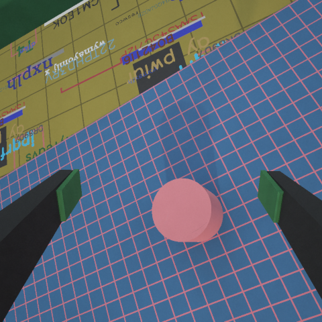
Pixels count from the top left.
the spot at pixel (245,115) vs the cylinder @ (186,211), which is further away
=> The more distant is the spot at pixel (245,115).
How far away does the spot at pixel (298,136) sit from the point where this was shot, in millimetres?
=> About 178 millimetres from the camera.
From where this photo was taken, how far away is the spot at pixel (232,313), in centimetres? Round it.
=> Its depth is about 17 centimetres.
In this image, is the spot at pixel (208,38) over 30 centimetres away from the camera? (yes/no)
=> No
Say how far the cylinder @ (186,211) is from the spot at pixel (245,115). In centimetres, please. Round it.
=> About 8 centimetres.
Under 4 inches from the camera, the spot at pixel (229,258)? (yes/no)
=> No
